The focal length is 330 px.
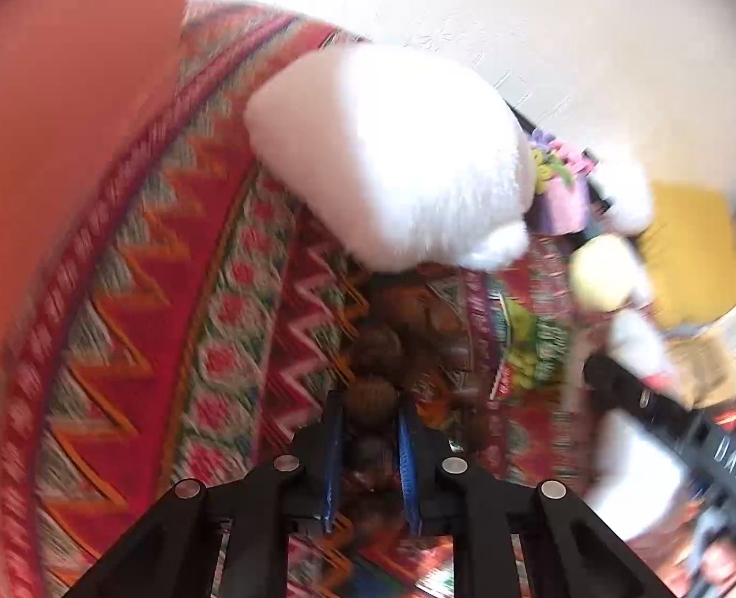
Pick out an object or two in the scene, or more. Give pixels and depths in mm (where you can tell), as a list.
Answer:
- pink box wall [47,143]
- white plush toy [393,159]: 130 mm
- patterned cloth [153,328]: 113 mm

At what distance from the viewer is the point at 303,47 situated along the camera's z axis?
0.270m

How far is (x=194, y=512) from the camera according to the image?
0.180 feet

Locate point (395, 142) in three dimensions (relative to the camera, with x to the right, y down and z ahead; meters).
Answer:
(0.012, -0.068, 0.131)

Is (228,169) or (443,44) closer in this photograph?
(228,169)

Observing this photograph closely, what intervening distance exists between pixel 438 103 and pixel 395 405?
14.0cm

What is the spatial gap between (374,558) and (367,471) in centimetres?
5.6

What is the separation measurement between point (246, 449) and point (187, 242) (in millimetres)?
97

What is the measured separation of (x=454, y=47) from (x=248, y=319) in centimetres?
58.1

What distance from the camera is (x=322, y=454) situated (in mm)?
84

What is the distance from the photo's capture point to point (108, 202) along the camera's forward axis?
0.391 feet

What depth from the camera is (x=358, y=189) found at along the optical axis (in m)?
0.134

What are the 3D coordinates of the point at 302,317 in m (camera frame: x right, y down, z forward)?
(-0.031, 0.008, 0.151)

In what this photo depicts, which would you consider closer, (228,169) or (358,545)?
(358,545)

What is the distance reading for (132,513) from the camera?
0.255 feet

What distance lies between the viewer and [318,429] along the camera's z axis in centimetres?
9.5

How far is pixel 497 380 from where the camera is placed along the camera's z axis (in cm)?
18.8
